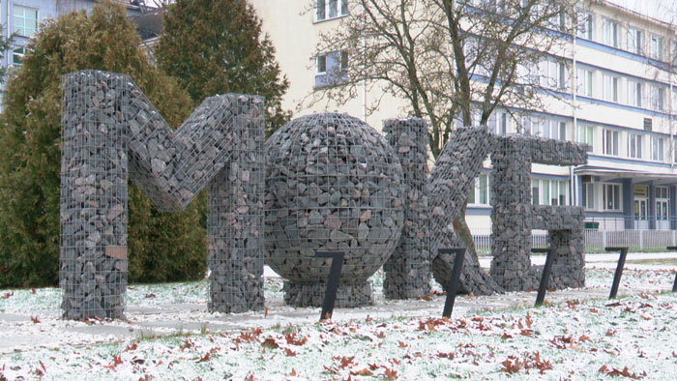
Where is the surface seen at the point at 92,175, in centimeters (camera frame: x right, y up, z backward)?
(-262, 16, -890)

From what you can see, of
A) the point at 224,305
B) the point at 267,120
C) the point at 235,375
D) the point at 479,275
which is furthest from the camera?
the point at 267,120

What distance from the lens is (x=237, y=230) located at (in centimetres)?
987

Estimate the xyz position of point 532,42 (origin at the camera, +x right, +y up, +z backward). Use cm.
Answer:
(430, 329, -1853)

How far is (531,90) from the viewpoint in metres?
17.5

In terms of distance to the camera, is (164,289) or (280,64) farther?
(280,64)

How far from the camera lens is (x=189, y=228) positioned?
1562 cm

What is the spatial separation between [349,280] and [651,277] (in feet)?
30.5

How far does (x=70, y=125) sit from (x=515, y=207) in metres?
7.09

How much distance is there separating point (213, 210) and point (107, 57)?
20.0ft

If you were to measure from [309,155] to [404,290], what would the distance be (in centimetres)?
267

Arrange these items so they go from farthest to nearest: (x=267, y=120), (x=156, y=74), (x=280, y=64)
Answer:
(x=280, y=64), (x=267, y=120), (x=156, y=74)

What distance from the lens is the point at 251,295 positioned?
10000 mm

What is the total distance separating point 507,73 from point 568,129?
83.1 ft

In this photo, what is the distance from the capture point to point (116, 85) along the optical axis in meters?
9.18

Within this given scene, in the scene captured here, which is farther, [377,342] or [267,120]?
[267,120]

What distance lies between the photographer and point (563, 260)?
1419cm

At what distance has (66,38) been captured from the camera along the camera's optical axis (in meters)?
15.0

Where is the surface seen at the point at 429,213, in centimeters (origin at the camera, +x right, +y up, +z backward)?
(133, -33, -1220)

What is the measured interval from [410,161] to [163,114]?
5.68 m

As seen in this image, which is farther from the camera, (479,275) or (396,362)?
(479,275)

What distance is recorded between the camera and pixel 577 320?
351 inches

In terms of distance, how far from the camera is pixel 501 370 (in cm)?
607
